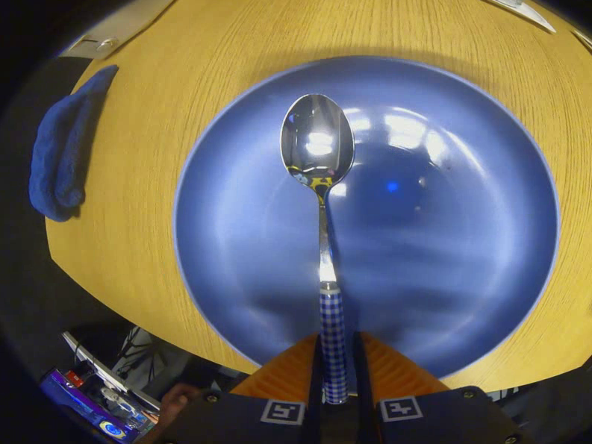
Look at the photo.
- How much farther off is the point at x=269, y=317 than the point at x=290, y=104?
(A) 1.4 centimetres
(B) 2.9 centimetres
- (B)
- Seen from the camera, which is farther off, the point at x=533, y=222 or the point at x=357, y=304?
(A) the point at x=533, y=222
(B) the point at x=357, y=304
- (B)
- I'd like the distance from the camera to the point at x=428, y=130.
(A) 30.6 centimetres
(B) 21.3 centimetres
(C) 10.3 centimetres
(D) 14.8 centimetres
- (C)
